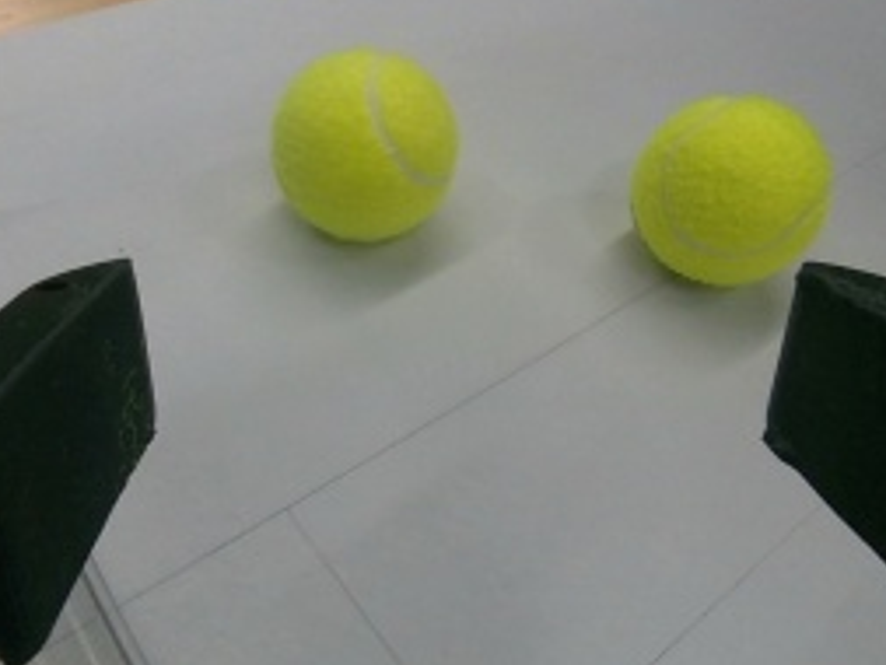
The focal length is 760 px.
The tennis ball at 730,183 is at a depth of 9.6 inches.
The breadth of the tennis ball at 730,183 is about 2.5 inches.
